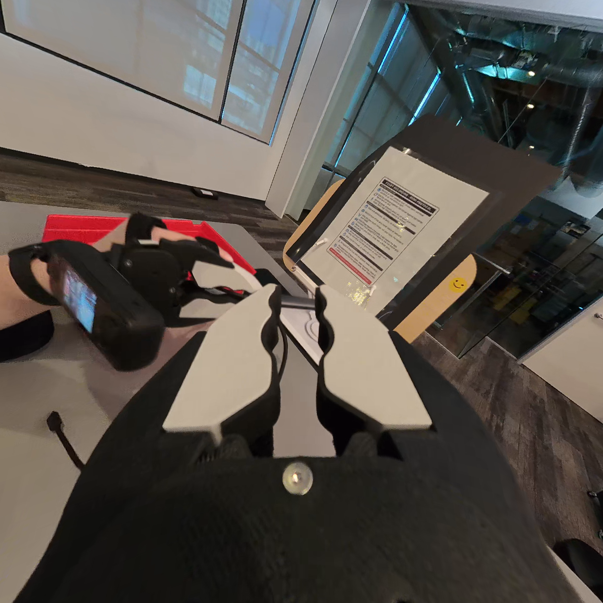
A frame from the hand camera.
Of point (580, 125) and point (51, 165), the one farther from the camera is point (580, 125).
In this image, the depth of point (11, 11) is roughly 5 ft.
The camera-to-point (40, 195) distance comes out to 6 ft.
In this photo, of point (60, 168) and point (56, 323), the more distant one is point (60, 168).
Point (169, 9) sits 7 ft from the camera.
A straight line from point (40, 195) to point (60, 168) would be 2 ft long.
